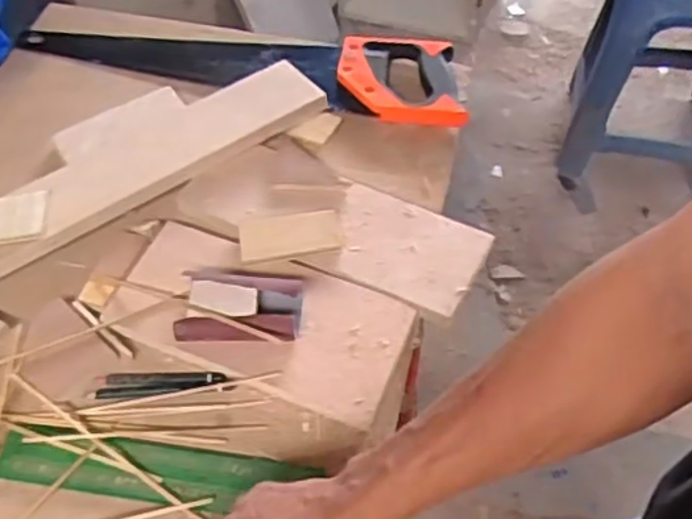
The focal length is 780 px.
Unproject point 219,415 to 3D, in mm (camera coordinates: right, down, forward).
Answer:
(-101, 124, 615)

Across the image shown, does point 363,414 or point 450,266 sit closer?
point 363,414

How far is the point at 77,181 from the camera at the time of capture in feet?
2.399

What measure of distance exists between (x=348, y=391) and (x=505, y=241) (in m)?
1.167

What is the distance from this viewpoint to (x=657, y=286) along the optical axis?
0.389 m

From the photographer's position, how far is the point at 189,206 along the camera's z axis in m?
0.729

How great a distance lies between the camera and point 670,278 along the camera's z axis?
381 mm

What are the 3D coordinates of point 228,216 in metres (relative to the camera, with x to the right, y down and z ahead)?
(-0.110, -0.040, 0.719)

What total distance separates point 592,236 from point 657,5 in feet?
1.643

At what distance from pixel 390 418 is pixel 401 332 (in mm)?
72

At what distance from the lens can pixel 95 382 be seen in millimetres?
633

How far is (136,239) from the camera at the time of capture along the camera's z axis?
71.4 cm

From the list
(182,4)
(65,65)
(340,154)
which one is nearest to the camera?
(340,154)

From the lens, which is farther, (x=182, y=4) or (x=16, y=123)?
(x=182, y=4)

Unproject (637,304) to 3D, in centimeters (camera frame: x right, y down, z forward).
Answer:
(14.7, 2.3, 40.0)

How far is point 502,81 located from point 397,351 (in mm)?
1558

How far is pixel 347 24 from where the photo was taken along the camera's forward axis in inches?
85.58

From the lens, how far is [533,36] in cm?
216.7

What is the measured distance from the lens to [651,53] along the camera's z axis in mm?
1917

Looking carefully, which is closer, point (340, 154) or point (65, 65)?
point (340, 154)

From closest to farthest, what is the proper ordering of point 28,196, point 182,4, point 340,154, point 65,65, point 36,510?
point 36,510, point 28,196, point 340,154, point 65,65, point 182,4

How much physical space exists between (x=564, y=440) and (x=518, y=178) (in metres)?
1.453

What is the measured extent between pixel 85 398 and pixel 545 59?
1797 mm
